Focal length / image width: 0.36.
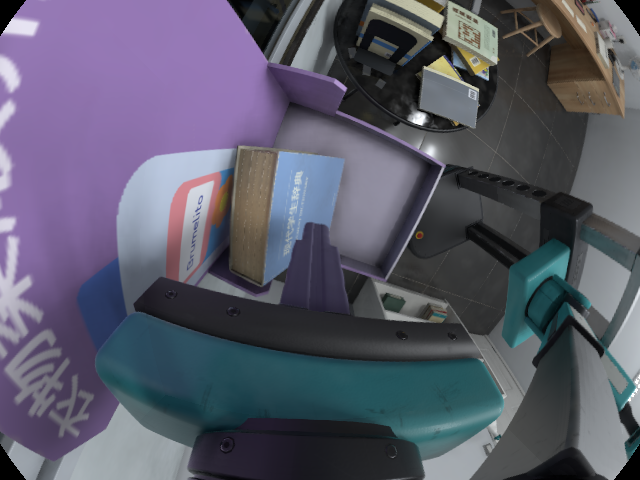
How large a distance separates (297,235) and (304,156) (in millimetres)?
96

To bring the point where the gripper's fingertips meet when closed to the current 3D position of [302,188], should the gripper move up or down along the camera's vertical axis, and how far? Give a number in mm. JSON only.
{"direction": "up", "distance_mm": 53}

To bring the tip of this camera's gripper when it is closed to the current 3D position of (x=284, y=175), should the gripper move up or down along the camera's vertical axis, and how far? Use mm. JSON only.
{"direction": "up", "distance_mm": 55}

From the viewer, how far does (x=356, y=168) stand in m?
0.374

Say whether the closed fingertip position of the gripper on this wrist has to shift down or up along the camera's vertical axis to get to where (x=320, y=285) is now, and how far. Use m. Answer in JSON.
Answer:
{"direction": "down", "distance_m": 0.027}

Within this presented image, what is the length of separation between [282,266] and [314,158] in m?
0.130

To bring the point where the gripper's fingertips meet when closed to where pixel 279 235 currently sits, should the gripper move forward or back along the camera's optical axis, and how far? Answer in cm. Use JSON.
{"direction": "forward", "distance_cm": 2.5}

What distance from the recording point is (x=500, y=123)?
118.4 centimetres

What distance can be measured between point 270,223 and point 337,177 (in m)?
0.175

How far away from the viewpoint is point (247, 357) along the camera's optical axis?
0.173 feet

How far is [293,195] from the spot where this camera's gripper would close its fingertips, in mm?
54

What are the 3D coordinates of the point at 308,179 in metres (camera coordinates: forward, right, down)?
(0.253, -0.013, -0.069)

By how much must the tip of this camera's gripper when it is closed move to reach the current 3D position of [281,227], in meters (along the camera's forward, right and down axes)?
(0.024, -0.035, -0.009)

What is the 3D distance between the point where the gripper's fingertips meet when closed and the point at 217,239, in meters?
0.123

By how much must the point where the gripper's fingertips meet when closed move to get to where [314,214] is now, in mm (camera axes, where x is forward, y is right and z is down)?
(98, -3, -30)

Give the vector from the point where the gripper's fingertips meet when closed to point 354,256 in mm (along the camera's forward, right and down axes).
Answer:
(231, 72, 36)

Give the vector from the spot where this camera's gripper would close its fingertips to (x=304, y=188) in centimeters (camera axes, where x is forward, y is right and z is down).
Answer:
(4.3, -1.3, -5.4)

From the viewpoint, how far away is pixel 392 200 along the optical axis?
0.396 meters

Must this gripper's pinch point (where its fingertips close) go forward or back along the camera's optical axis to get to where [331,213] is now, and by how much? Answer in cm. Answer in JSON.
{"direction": "forward", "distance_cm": 16.8}

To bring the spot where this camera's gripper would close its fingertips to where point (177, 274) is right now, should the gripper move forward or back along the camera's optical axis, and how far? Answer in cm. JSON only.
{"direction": "back", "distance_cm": 4.7}
